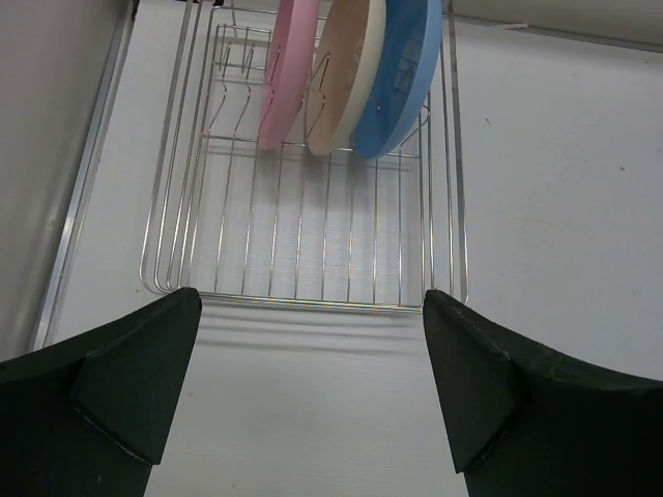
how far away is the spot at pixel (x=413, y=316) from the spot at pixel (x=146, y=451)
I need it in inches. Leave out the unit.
16.3
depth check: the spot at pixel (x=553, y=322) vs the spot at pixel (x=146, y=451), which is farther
spot at pixel (x=553, y=322)
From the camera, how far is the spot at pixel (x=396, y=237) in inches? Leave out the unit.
20.2
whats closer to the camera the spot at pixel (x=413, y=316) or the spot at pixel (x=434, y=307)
spot at pixel (x=434, y=307)
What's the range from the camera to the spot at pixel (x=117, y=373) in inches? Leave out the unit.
3.7
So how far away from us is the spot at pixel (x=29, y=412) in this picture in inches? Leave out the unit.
2.6
